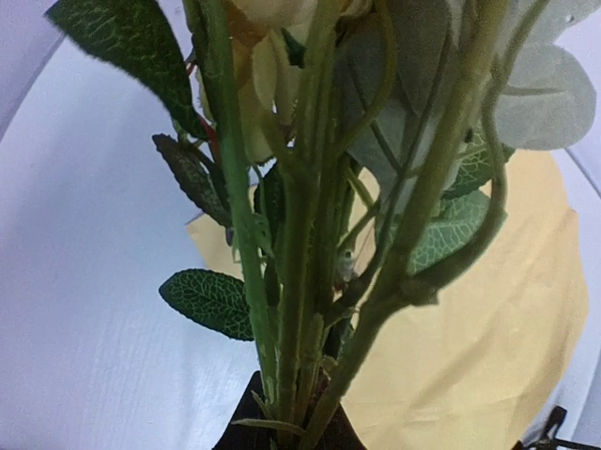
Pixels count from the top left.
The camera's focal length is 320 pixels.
**Question:** How far back from the lens is the stems at column 291, row 281? Report lengths in cm. Digits only.
**Answer:** 6.7

**Question:** distance camera point column 216, row 312
Report lengths in cm. Digits only.
**Answer:** 11.9

**Question:** What's the depth to point column 338, row 382? Report lengths in cm. Digits only.
**Answer:** 6.3

**Question:** Estimate the distance between the camera and point column 30, row 295. Report lengths in cm. Digits only.
**Answer:** 20.1

**Question:** Estimate the distance between the camera and point column 38, row 227. Report lengths in cm. Digits only.
**Answer:** 20.9

**Question:** How far is point column 357, row 112 from where the picture was taken? Report lengths in cm. Digits only.
**Answer:** 6.4

**Question:** What's the depth to point column 474, row 287? Report lengths in cm. Digits only.
**Answer:** 33.4

